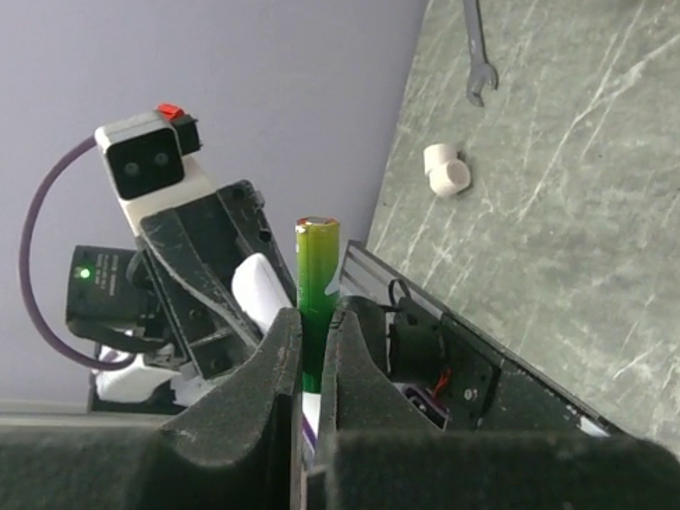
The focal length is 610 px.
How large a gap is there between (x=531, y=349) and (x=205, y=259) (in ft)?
1.08

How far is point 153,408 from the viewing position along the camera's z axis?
67.7 centimetres

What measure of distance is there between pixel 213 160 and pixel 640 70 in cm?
52.6

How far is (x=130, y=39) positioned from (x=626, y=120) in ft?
1.86

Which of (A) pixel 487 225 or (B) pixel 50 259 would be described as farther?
(B) pixel 50 259

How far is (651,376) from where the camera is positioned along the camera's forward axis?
42.9 centimetres

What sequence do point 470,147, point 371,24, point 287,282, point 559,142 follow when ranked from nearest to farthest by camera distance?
point 287,282 < point 559,142 < point 470,147 < point 371,24

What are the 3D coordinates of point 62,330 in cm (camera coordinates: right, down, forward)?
(-36.4, 9.9, 79.4)

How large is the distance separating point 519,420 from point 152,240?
1.216 feet

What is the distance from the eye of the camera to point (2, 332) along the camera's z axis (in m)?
0.77

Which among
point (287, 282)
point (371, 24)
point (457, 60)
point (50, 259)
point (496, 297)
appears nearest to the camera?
point (287, 282)

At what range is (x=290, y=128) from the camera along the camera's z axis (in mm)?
828

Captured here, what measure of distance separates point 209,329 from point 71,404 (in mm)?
595

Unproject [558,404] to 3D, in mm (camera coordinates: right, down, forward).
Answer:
(181, 124, 504)

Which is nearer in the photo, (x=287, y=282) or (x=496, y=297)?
(x=287, y=282)

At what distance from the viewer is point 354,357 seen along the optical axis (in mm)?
105

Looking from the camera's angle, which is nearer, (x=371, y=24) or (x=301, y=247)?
(x=301, y=247)

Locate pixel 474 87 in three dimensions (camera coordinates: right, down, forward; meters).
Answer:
(0.150, -0.188, 0.669)

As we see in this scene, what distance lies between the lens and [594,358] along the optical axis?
478 millimetres

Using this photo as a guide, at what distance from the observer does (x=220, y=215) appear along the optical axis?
0.35m

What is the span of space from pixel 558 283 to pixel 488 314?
0.318ft

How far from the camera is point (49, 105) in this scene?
0.72 meters

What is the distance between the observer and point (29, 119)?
0.71 metres
